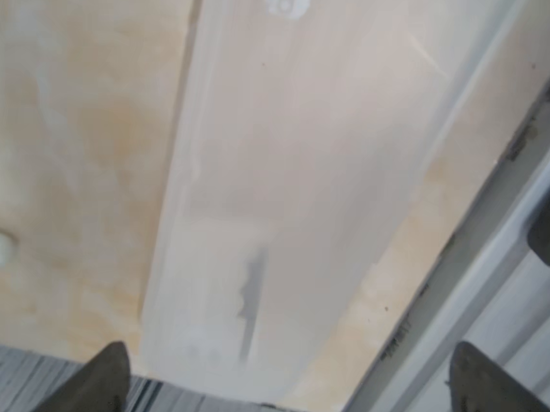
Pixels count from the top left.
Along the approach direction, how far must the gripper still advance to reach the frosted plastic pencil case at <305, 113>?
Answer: Close to 42 millimetres.
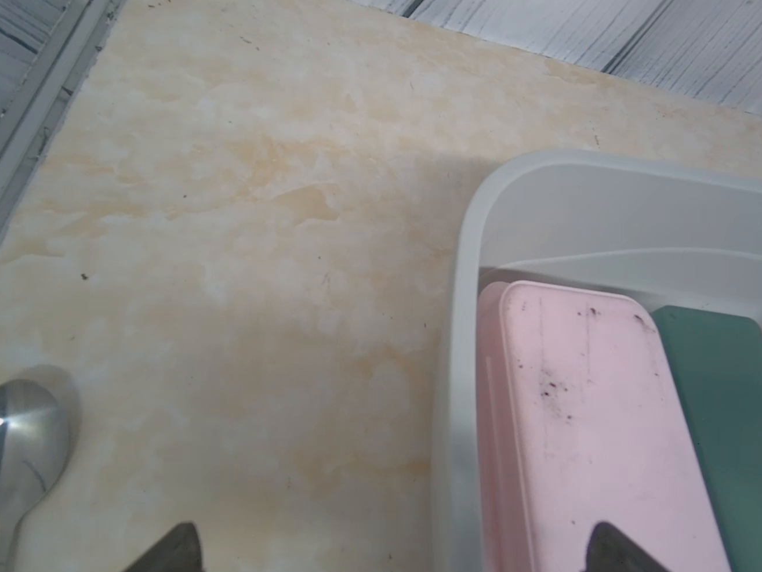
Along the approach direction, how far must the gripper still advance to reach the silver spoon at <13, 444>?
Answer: Close to 51 millimetres.
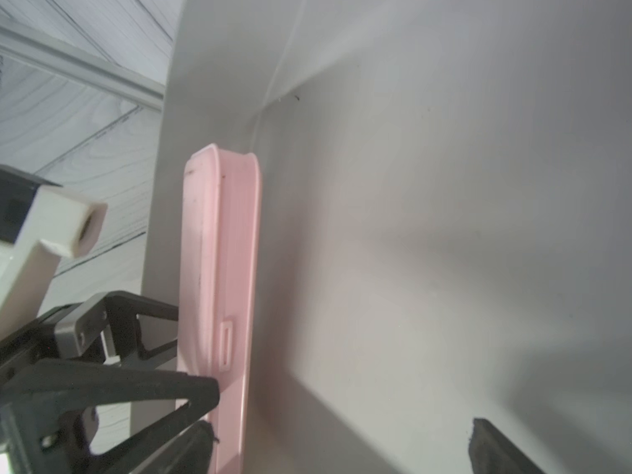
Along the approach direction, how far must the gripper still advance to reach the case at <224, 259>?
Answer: Close to 65 millimetres.
